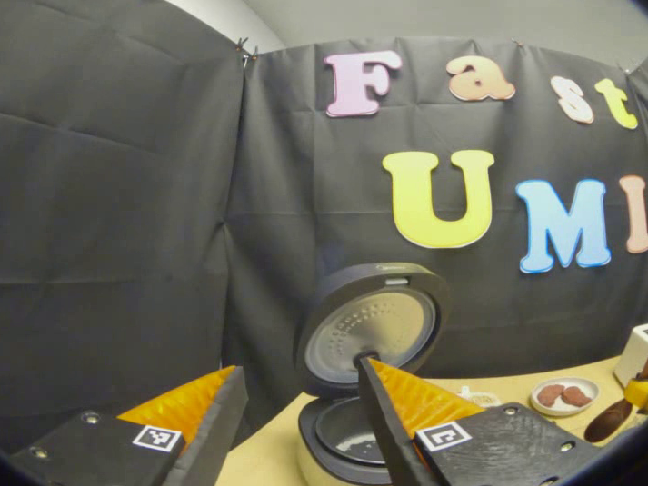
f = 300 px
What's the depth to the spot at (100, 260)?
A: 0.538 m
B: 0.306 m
A
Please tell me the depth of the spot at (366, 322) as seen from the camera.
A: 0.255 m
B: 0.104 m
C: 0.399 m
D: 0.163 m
C
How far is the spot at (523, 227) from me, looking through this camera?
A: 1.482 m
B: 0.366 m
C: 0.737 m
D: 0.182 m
C
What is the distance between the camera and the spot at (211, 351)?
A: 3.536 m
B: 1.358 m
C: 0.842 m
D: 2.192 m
C
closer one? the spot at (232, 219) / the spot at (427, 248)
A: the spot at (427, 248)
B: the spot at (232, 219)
A
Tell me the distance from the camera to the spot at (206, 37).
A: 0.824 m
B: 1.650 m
A
